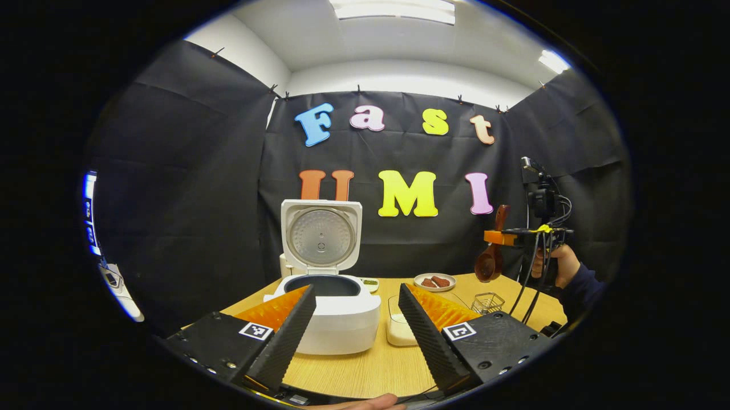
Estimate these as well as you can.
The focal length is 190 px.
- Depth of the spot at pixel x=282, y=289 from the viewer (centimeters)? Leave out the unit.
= 34.8
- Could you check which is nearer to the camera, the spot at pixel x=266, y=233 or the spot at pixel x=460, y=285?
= spot at pixel x=460, y=285
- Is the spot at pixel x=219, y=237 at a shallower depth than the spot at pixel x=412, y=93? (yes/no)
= Yes
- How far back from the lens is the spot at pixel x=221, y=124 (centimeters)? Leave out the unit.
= 60.5
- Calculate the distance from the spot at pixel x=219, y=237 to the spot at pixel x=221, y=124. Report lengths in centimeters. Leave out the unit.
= 63.1
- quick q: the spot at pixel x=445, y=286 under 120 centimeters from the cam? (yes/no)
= Yes
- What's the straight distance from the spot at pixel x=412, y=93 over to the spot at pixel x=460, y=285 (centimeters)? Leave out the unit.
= 128.3
